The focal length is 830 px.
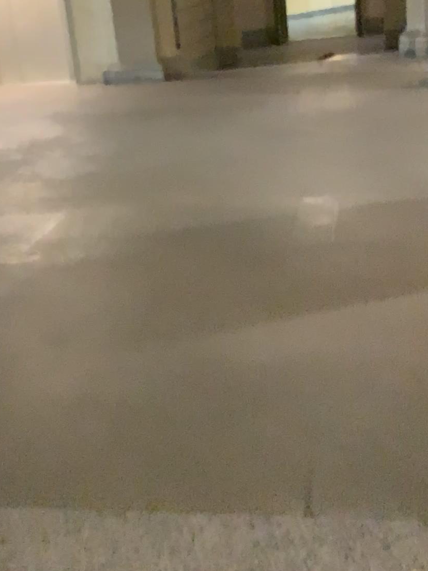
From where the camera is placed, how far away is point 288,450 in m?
2.32

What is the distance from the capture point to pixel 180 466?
2.30m

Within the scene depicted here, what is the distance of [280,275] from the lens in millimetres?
3585

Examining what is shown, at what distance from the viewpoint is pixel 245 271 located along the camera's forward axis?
3.67 meters

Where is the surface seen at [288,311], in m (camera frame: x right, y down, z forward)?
(0.29, 0.10, 3.23)

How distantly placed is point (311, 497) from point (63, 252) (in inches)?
94.5

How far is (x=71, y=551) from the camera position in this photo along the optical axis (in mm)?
2009

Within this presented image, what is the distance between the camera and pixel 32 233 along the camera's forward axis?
457 centimetres

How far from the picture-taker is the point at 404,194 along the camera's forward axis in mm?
4513

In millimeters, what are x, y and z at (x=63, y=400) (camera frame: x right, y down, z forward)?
(-491, 373, 2724)

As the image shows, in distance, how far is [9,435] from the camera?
2.54 m

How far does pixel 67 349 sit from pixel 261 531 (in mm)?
1312

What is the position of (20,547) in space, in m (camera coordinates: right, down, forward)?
(-0.47, 0.63, 2.03)

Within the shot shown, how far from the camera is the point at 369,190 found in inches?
183
